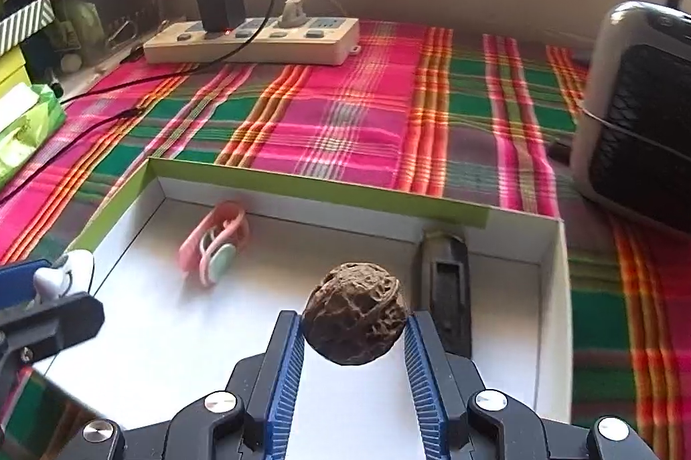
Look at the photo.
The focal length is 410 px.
Treated as a south-up map, would the brown wrinkled walnut-like ball lie to the north of the power strip? Answer: yes
If the two were slid sideways, each keeping its distance from the camera, until they overlapped in the picture, which of the power strip or the brown wrinkled walnut-like ball would be on top? Answer: the brown wrinkled walnut-like ball
